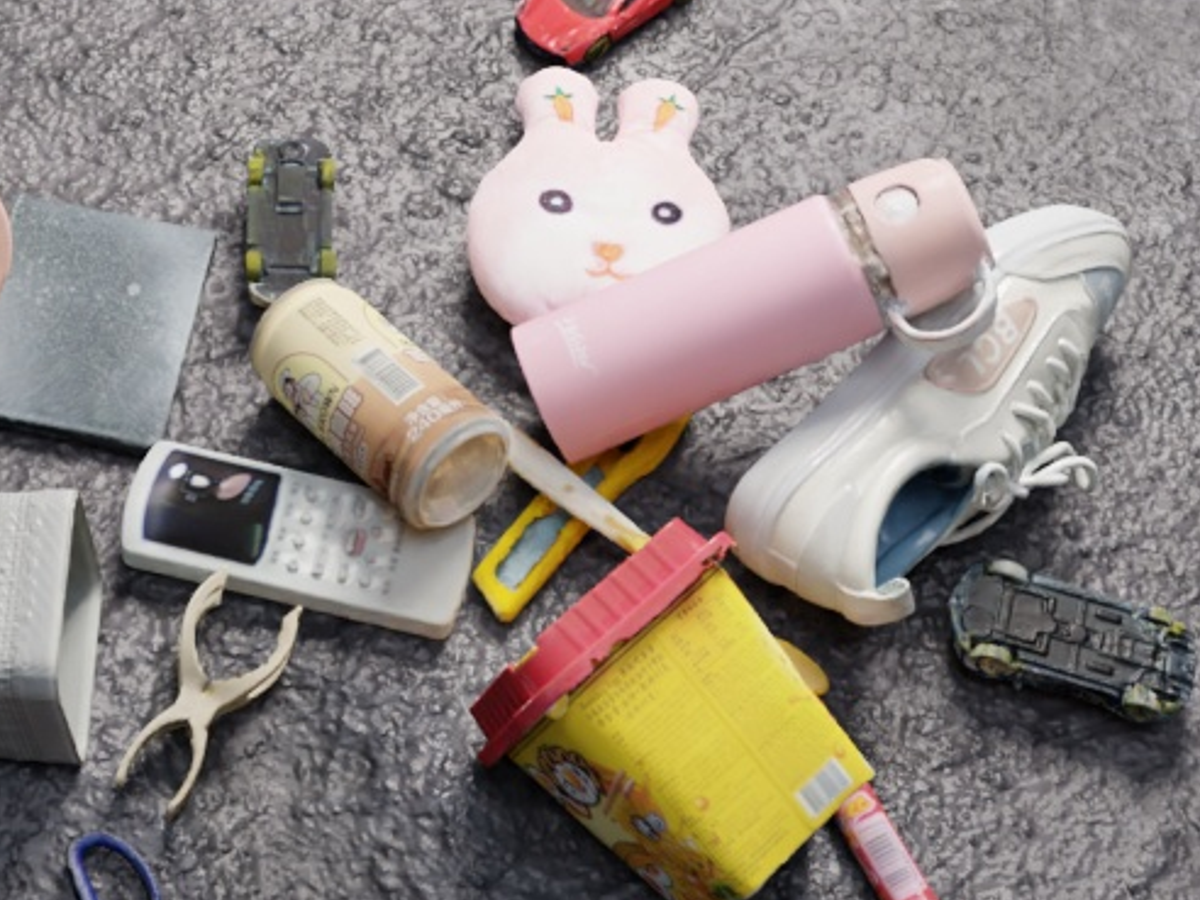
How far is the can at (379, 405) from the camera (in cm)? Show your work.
Edges: (273, 302), (484, 502)
True span parallel to the image plane ≈ 12.5 cm
Span in the image = √((484 − 273)² + (502 − 302)²) = 291 px
Focal length ≈ 2240 px
Distance = focal length × true span / span in the image = 2240 × 12.5 / 291 = 96.2 cm
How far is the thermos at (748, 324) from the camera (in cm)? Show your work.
Edges: (533, 400), (978, 210)
True span parallel to the image plane ≈ 20.5 cm
Span in the image = √((978 − 533)² + (400 − 210)²) = 484 px
Distance = focal length × true span / span in the image = 2240 × 20.5 / 484 = 94.9 cm
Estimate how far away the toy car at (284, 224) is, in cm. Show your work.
Edges: (272, 142), (272, 302)
True span parallel to the image plane ≈ 7.4 cm
Span in the image = 302 − 142 = 160 px
Distance = focal length × true span / span in the image = 2240 × 7.4 / 160 = 103.6 cm
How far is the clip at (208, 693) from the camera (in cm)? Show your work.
Edges: (215, 571), (123, 783)
True span parallel to the image plane ≈ 9.5 cm
Span in the image = √((215 − 123)² + (783 − 571)²) = 231 px
Distance = focal length × true span / span in the image = 2240 × 9.5 / 231 = 92.1 cm
